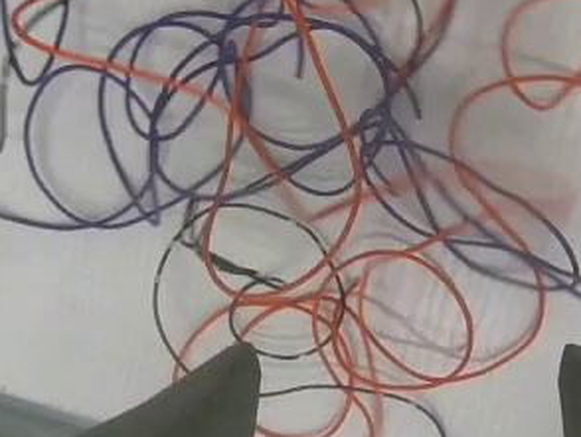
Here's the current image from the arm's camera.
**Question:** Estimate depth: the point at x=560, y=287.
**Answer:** Somewhere near 266 millimeters.

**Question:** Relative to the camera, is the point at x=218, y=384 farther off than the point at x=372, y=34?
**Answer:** no

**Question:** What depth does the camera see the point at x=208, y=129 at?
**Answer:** That's 282 millimeters.

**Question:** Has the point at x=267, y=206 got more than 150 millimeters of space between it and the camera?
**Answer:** yes

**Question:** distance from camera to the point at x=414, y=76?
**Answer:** It's 262 millimeters away.

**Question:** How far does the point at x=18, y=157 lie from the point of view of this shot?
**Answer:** The depth is 300 millimeters.

